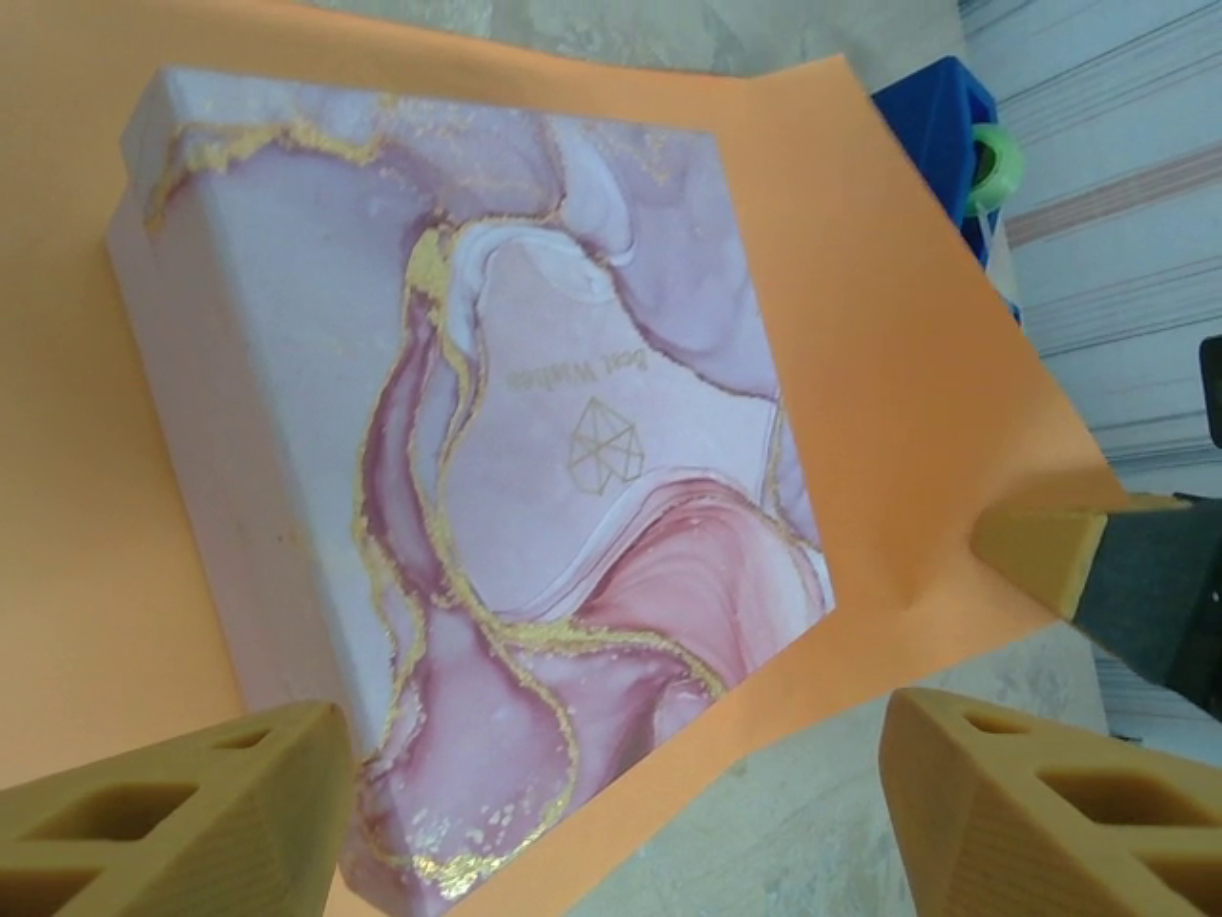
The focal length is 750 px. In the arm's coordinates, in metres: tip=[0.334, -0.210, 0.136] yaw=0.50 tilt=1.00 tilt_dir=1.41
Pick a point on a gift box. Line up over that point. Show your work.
Gift box: pixel (518, 440)
Going straight down, the gripper lands at: (411, 705)
Gap right in the picture ≈ 0.020 m
Gap up in the picture ≈ 0.053 m
Picture right, in the arm's axes = (cos(yaw), sin(yaw)) = (cos(0.50), sin(0.50)) = (0.878, 0.479)
Picture up, in the arm's axes = (-sin(yaw), cos(yaw)) = (-0.479, 0.878)
Move = gap right × picture right + gap up × picture up = 0.020 × (0.878, 0.479) + 0.053 × (-0.479, 0.878) = (-0.008, 0.056) m
Target = tip + move = (0.334, -0.210) + (-0.008, 0.056) = (0.326, -0.154) m
Length of the move = √((-0.008)² + 0.056²) = 0.057 m
Already lined up (within 0.02 m)? 0.057 ≥ 0.02, so no
